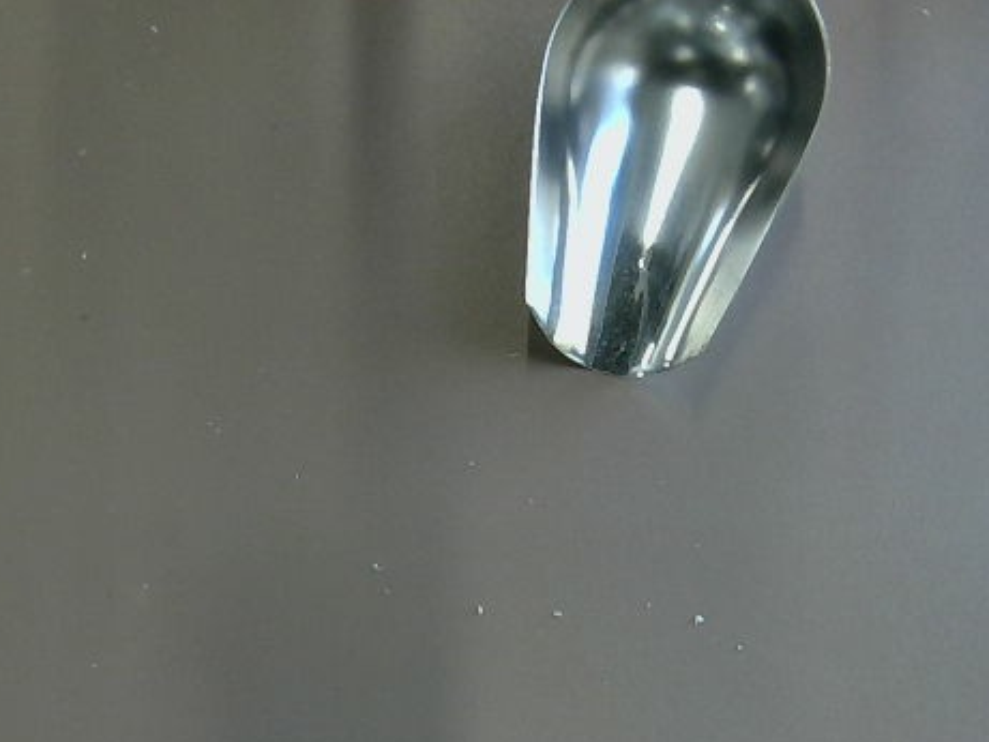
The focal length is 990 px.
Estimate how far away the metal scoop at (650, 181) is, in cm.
34.4
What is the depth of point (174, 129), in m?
0.390
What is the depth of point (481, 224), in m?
0.379
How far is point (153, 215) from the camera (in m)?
0.388
